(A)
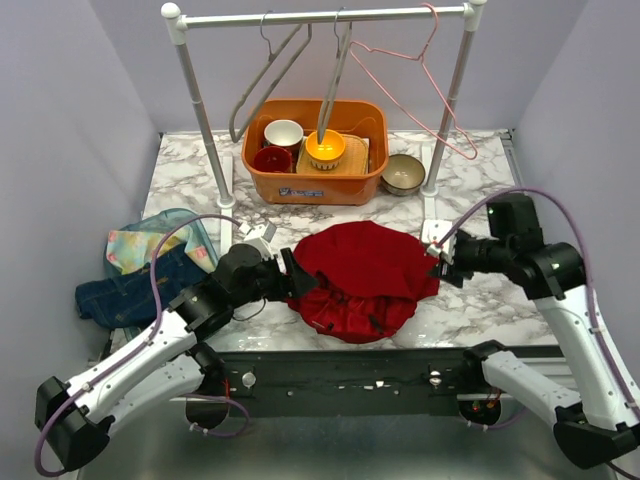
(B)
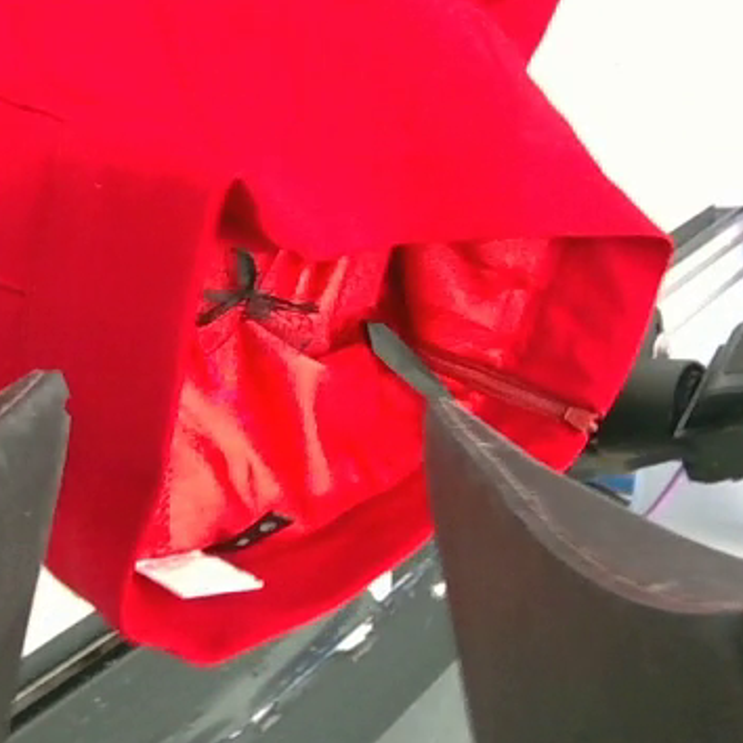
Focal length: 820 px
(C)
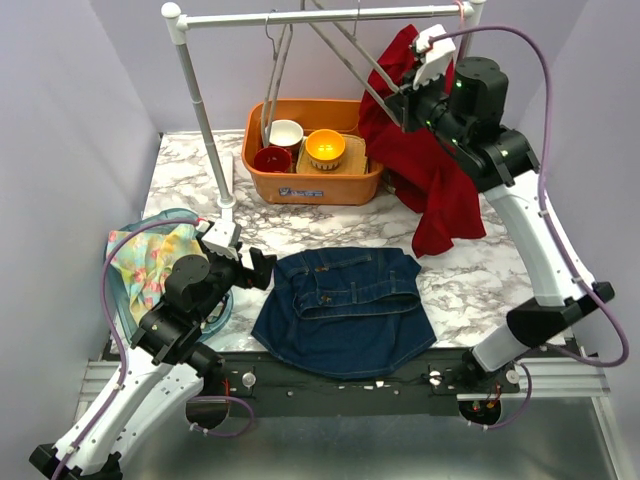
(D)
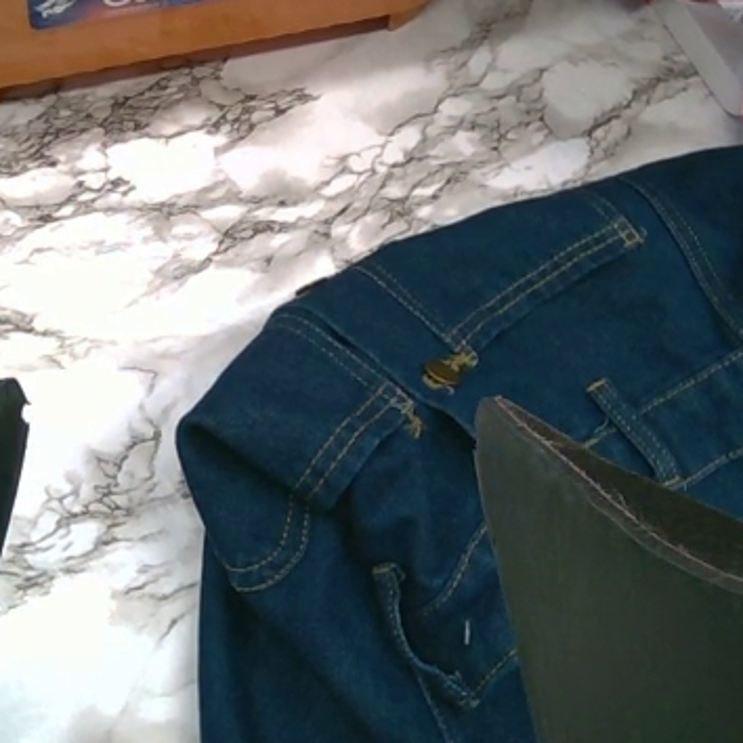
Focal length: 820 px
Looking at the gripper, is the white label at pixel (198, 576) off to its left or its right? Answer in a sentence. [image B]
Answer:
With the gripper as reference, the white label at pixel (198, 576) sits to the left.
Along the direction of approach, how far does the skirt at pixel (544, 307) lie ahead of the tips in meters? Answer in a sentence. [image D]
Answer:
The forward distance from the fingertips along the gripper's axis to the skirt at pixel (544, 307) is 0.178 m.
